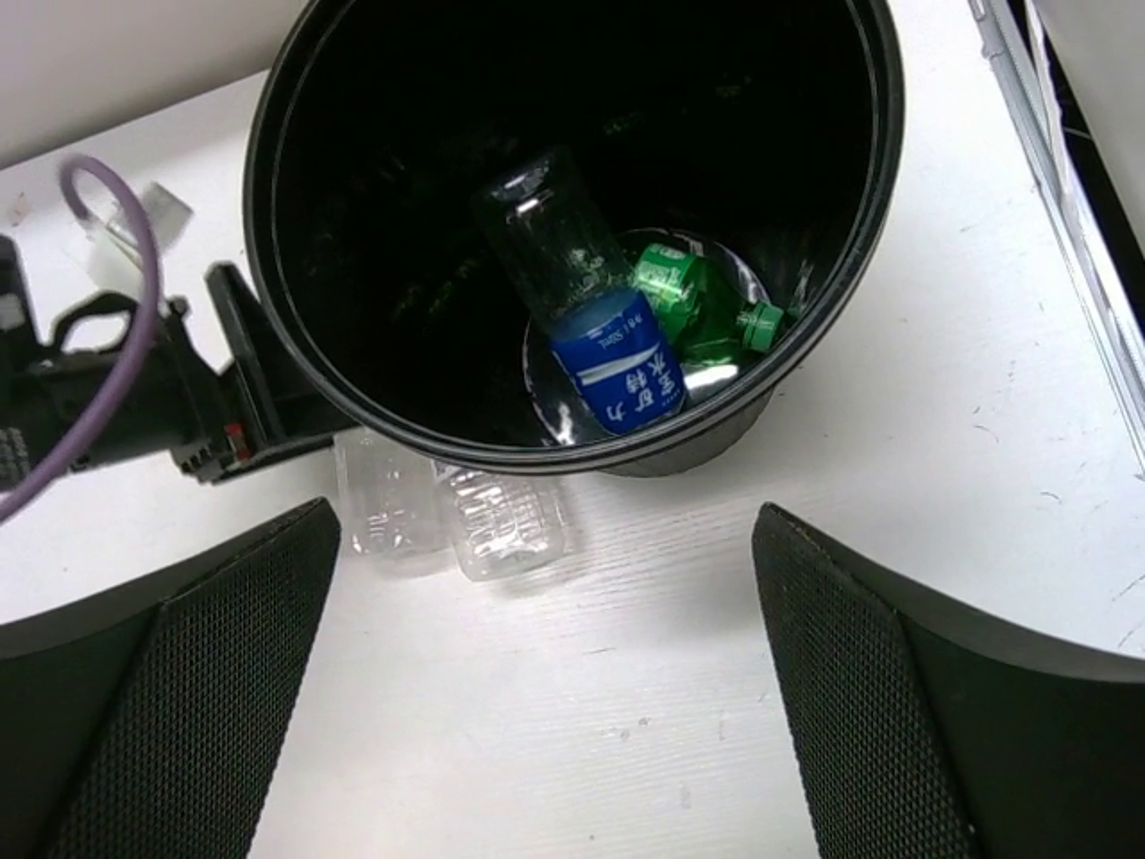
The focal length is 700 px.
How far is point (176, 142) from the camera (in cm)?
63.4
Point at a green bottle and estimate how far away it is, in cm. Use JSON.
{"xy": [709, 323], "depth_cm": 45.2}
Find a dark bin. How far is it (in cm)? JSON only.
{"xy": [390, 133], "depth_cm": 32.8}
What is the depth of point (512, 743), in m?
0.476
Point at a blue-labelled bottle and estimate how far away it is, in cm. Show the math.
Position in the image: (562, 258)
Opposite edges: (535, 322), (631, 270)
Span in the image = √((631 - 535)² + (322 - 270)²) = 109 px
Physical span ≈ 6.5 cm
Depth = focal length · physical span / span in the image = 700 · 6.5 / 109 = 41.7 cm
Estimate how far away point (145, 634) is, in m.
0.085
